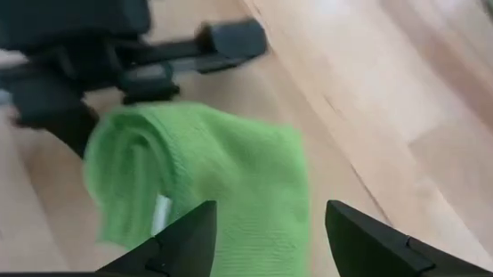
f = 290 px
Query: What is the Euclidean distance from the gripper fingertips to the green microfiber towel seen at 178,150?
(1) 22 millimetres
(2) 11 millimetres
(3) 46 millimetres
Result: 3
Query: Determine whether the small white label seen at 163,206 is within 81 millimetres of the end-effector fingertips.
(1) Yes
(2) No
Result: 1
